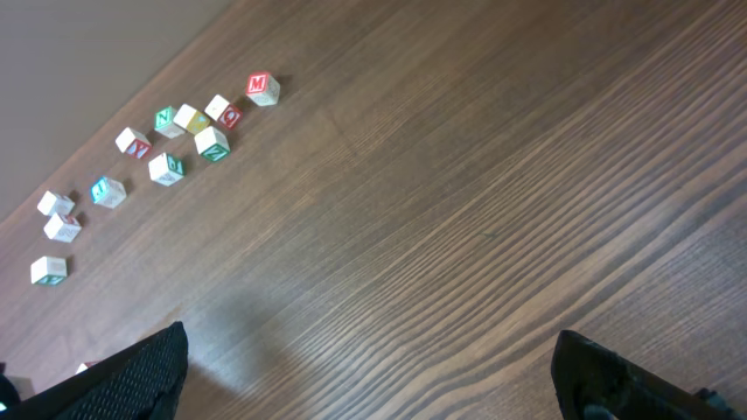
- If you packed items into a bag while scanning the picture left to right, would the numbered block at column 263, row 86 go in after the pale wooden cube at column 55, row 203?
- yes
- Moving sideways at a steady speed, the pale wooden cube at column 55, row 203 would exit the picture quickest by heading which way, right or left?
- left
